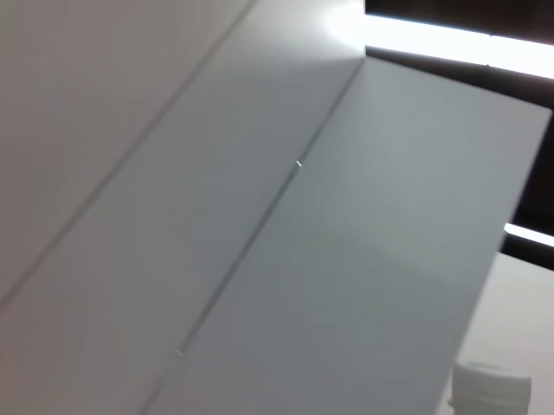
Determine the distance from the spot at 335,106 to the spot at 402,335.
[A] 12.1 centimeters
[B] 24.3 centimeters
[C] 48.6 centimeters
C
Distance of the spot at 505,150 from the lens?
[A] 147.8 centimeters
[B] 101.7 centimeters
B
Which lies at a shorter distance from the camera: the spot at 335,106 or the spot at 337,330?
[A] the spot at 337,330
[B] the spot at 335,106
A
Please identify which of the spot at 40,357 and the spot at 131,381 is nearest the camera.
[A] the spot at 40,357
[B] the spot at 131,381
A
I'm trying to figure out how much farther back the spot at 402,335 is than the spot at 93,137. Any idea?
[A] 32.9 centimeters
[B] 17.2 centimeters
A
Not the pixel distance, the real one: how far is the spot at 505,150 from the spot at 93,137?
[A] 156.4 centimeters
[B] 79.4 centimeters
B
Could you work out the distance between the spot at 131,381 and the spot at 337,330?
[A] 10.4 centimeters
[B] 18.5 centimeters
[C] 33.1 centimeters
C
